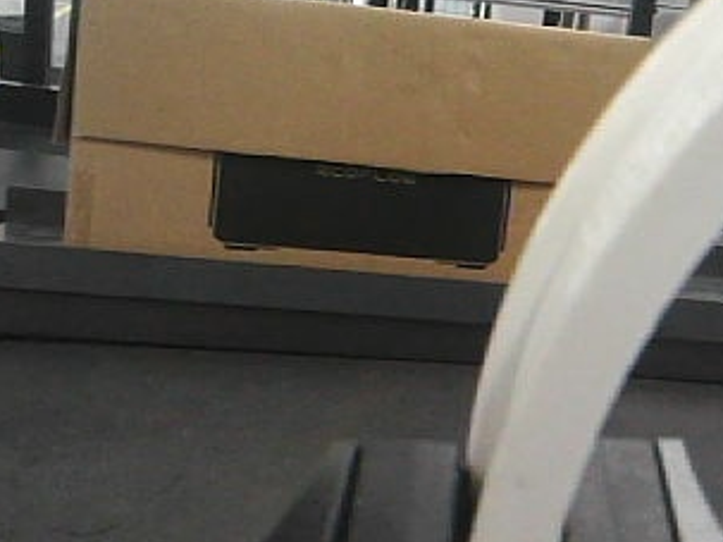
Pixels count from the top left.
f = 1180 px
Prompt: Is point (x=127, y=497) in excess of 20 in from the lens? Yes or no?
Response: yes

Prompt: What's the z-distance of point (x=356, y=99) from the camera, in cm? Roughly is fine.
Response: roughly 96 cm

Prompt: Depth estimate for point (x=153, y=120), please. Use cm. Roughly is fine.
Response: roughly 96 cm

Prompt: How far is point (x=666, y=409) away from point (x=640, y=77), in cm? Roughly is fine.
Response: roughly 91 cm

